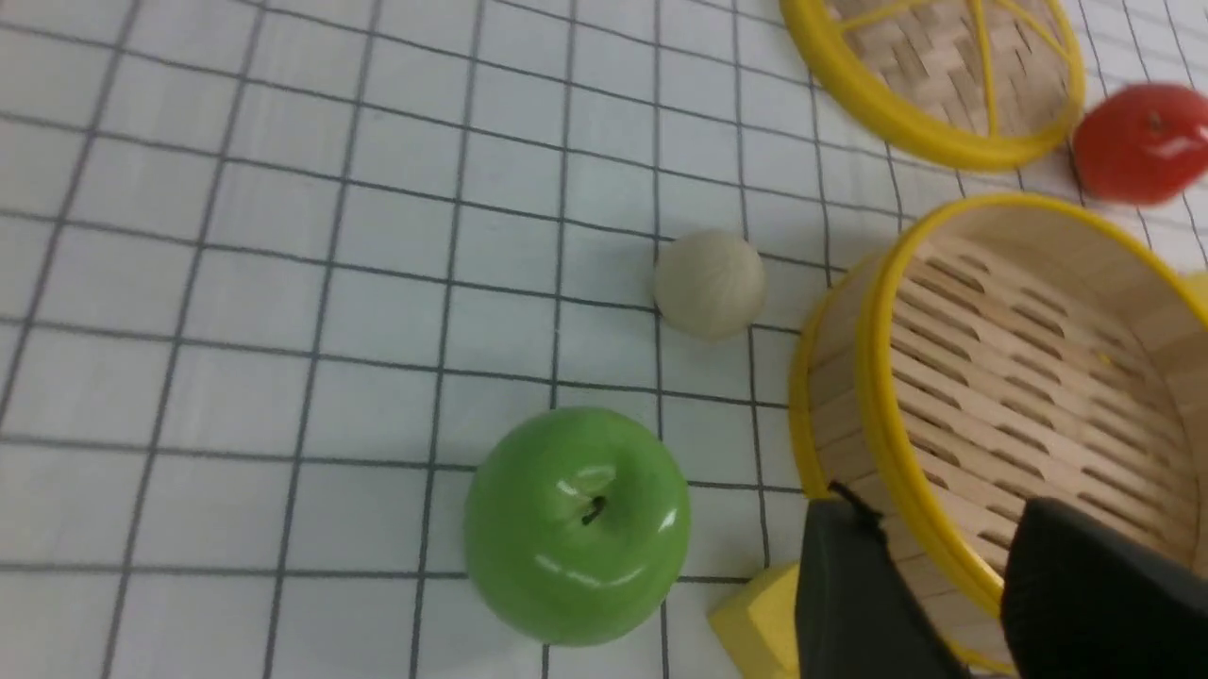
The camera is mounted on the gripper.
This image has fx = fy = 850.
To fit around the yellow bun, the fingers should spread 5.0 centimetres.
Taking depth into account, the yellow bun at (711,279) and the basket at (979,114) are 24.2 centimetres apart.
From the lens, the yellow bun is about 37.1 centimetres away.
As far as I can tell, the apple is 27.2 centimetres from the camera.
